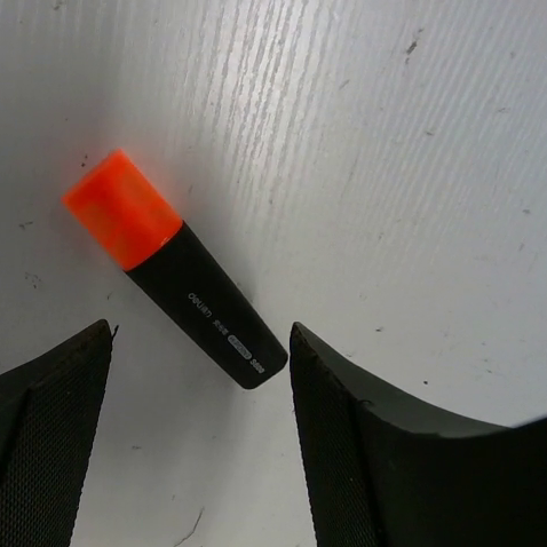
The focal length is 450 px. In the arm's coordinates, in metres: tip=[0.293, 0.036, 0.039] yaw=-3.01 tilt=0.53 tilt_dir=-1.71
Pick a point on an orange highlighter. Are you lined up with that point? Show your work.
Orange highlighter: at (176, 269)
Spot straight below the gripper: (192, 311)
Error right in the picture: about -0.006 m
Error up in the picture: about 0.017 m
Picture right, in the arm's axes = (cos(yaw), sin(yaw)) = (cos(-3.01), sin(-3.01)) = (-0.991, -0.131)
Picture up, in the arm's axes = (-sin(yaw), cos(yaw)) = (0.131, -0.991)
Move = error right * picture right + error up * picture up = -0.006 * (-0.991, -0.131) + 0.017 * (0.131, -0.991) = (0.008, -0.016) m
Goal = tip + move = (0.293, 0.036) + (0.008, -0.016) = (0.301, 0.020) m
Distance to move = sqrt(0.008^2 + (-0.016)^2) = 0.018 m
Lined up (within 0.02 m)? 0.018 < 0.02, so yes
